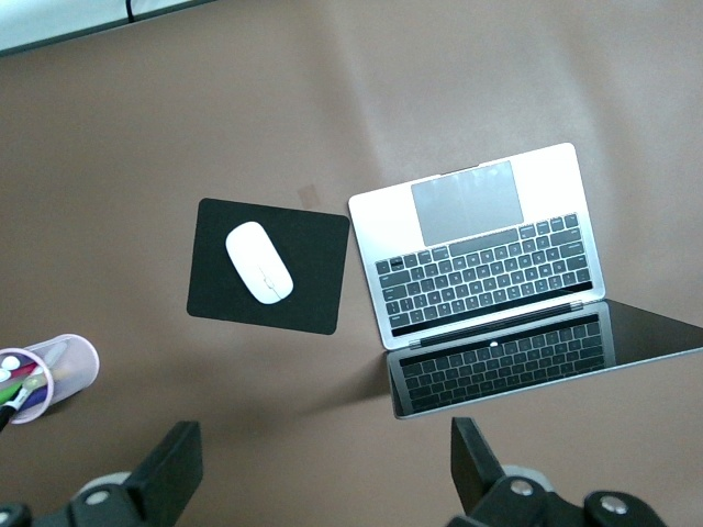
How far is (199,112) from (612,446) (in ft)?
2.353

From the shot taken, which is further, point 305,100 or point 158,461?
point 305,100

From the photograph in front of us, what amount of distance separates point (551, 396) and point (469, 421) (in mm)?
499

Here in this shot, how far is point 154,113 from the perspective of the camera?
0.568 meters

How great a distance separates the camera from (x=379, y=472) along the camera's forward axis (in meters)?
0.585

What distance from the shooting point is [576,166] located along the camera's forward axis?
552 millimetres

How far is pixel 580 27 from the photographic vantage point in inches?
21.53

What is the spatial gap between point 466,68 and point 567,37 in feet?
0.446

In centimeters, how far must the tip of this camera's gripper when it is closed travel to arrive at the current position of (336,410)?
43.8

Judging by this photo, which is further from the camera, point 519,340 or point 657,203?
point 657,203

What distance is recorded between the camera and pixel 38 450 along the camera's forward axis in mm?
596

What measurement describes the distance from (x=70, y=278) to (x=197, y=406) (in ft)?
0.816

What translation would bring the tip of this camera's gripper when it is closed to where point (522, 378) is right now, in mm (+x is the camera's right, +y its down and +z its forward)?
(172, 44, 245)

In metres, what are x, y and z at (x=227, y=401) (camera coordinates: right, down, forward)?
(-0.175, 0.184, 0.586)

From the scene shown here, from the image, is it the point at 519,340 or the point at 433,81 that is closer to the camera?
the point at 519,340

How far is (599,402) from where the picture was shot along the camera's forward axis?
571 mm

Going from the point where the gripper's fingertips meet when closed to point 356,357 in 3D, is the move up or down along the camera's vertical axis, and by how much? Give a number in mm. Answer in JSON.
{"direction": "down", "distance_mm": 59}

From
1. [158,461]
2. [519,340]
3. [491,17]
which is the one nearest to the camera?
[158,461]

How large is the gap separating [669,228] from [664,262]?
4.5 centimetres

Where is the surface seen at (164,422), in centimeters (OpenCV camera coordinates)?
(-26.6, 21.5, 59.0)

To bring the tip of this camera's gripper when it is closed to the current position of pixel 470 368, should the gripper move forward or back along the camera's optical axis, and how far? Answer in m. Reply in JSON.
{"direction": "forward", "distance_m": 0.295}

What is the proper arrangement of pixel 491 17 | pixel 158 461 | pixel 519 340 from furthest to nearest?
pixel 491 17 > pixel 519 340 > pixel 158 461

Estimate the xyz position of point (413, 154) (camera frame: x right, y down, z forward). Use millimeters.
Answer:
(77, -150, 562)

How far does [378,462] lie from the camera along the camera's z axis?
23.00 inches

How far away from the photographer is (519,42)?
1.805 feet

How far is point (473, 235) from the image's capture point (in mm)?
559

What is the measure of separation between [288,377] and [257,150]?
0.308 meters
